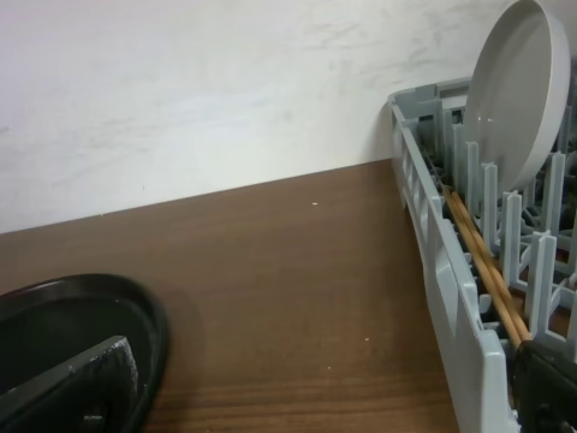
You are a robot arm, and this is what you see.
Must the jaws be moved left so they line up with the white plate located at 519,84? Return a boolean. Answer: false
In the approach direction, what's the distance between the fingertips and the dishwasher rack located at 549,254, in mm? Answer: approximately 133 millimetres
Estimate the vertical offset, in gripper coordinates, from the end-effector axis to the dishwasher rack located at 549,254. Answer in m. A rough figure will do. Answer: 0.05 metres down
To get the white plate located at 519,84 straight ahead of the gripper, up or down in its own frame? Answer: up
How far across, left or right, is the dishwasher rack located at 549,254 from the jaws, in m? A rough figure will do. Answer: 0.14 metres to the right
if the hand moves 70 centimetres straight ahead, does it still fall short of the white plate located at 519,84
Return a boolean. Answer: false
